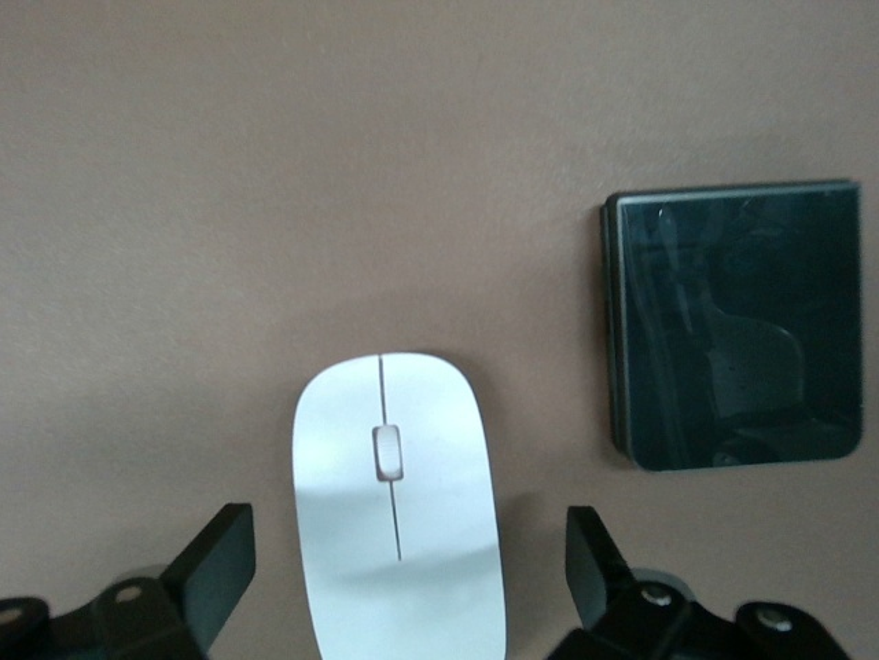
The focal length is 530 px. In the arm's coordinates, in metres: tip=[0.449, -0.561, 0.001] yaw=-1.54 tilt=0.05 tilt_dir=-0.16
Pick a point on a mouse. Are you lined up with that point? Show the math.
Mouse: at (396, 510)
Where the gripper would land: (410, 537)
Error right in the image ≈ -0.004 m
Error up in the image ≈ 0.015 m
Image right, in the arm's axes = (cos(yaw), sin(yaw)) = (cos(-1.54), sin(-1.54)) = (0.031, -1.000)
Image up, in the arm's axes = (-sin(yaw), cos(yaw)) = (1.000, 0.031)
Move = error right * image right + error up * image up = -0.004 * (0.031, -1.000) + 0.015 * (1.000, 0.031) = (0.015, 0.004) m
Goal = tip + move = (0.449, -0.561) + (0.015, 0.004) = (0.464, -0.557) m
Length of the move = sqrt(0.015^2 + 0.004^2) = 0.016 m
Lined up (within 0.02 m)? 0.016 < 0.02, so yes
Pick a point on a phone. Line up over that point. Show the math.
Phone: at (735, 323)
Where the gripper would land: (410, 537)
Error right in the image ≈ 0.097 m
Error up in the image ≈ 0.065 m
Image right, in the arm's axes = (cos(yaw), sin(yaw)) = (cos(-1.54), sin(-1.54)) = (0.031, -1.000)
Image up, in the arm's axes = (-sin(yaw), cos(yaw)) = (1.000, 0.031)
Move = error right * image right + error up * image up = 0.097 * (0.031, -1.000) + 0.065 * (1.000, 0.031) = (0.068, -0.095) m
Goal = tip + move = (0.449, -0.561) + (0.068, -0.095) = (0.517, -0.656) m
Length of the move = sqrt(0.068^2 + (-0.095)^2) = 0.117 m
Lined up to begin with (within 0.02 m)? 0.117 >= 0.02, so no
